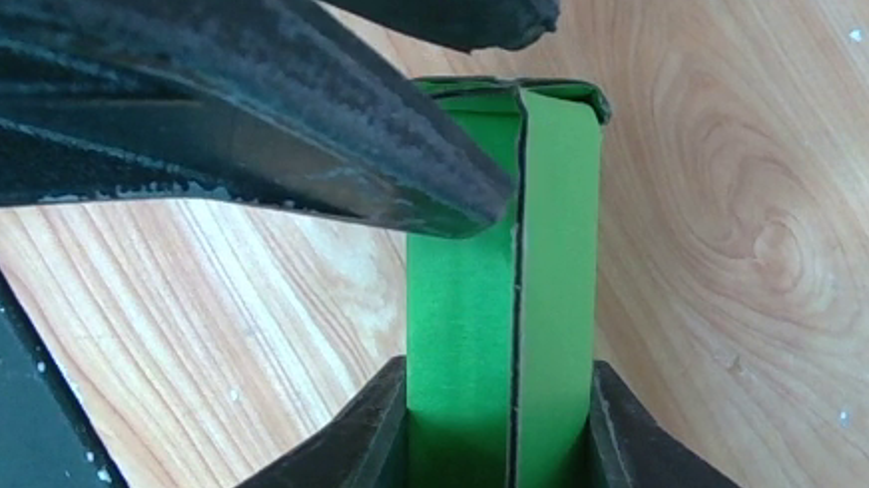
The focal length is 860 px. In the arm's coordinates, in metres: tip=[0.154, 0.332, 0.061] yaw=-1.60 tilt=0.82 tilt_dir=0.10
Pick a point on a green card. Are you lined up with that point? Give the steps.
Green card: at (499, 283)
Where the gripper would land if lowered straight down: (501, 344)
Error right in the picture: about 0.014 m
Error up in the picture: about 0.021 m
Picture right, in the arm's axes = (cos(yaw), sin(yaw)) = (cos(-1.60), sin(-1.60)) = (-0.029, -1.000)
Picture up, in the arm's axes = (-sin(yaw), cos(yaw)) = (1.000, -0.029)
Move = error right * picture right + error up * picture up = 0.014 * (-0.029, -1.000) + 0.021 * (1.000, -0.029) = (0.021, -0.015) m
New position = tip + move = (0.154, 0.332) + (0.021, -0.015) = (0.175, 0.317) m
Length of the move = sqrt(0.021^2 + (-0.015)^2) = 0.026 m
Lined up (within 0.02 m)? 0.026 >= 0.02, so no
